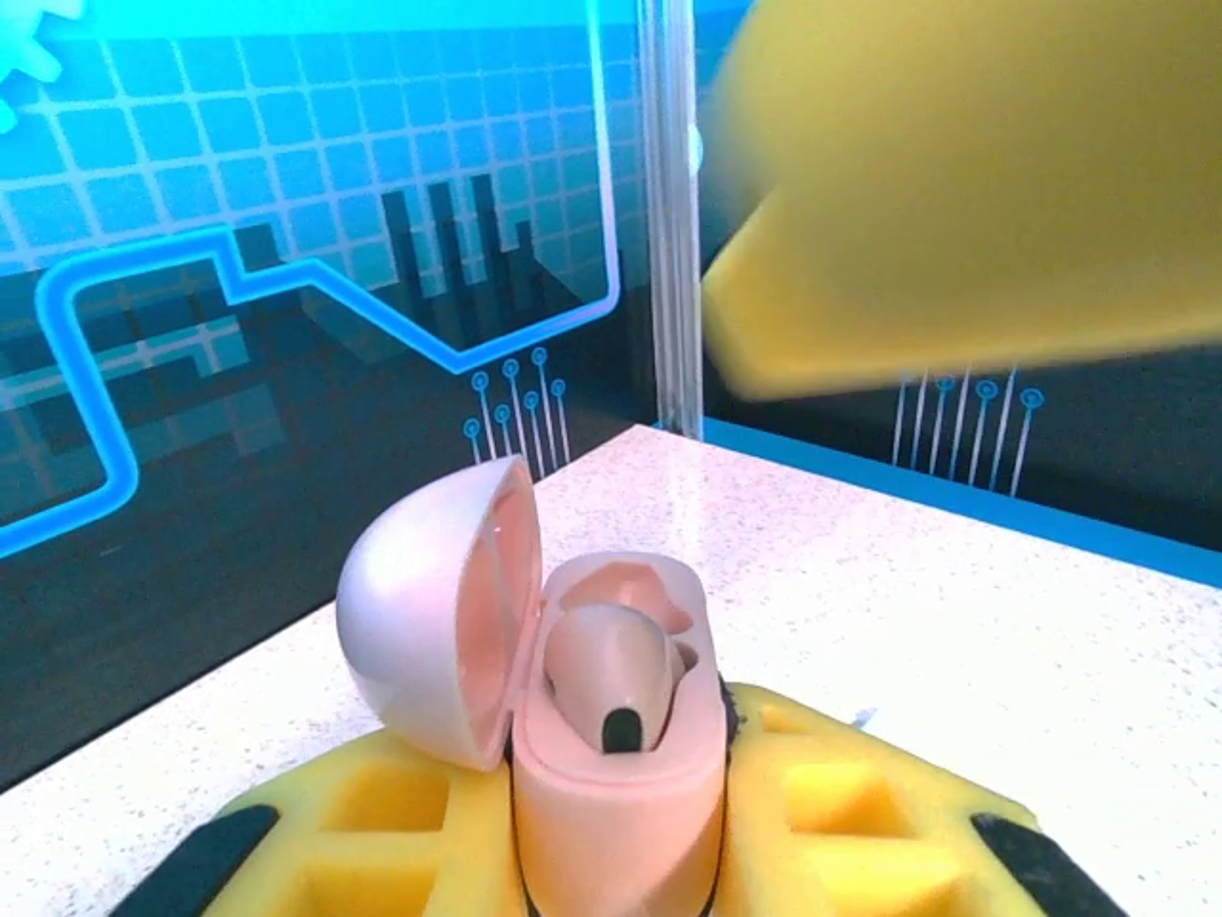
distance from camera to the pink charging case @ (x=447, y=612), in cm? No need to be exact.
6 cm
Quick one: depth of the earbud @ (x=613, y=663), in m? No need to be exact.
0.07 m
